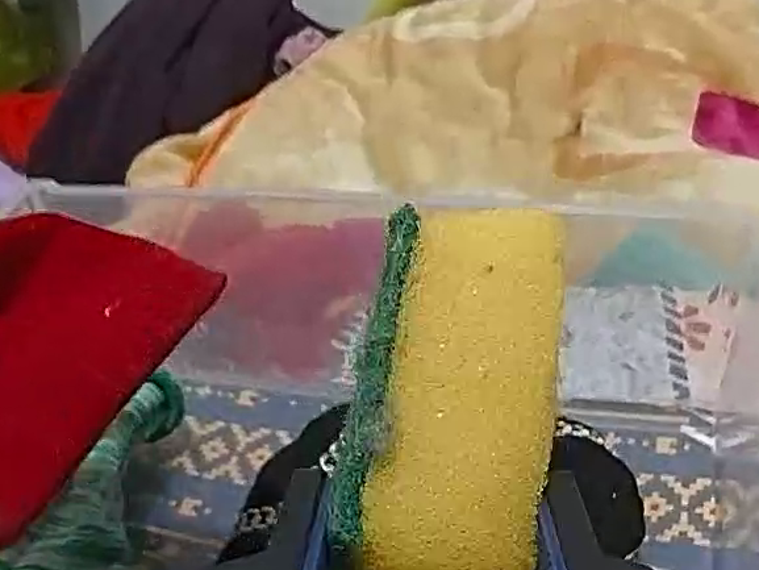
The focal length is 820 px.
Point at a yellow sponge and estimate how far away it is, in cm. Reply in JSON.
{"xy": [450, 495], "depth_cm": 10.8}
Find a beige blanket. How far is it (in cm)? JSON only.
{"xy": [561, 91], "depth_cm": 70.5}
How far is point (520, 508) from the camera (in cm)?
10.9
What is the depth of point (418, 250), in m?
0.131
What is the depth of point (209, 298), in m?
0.168
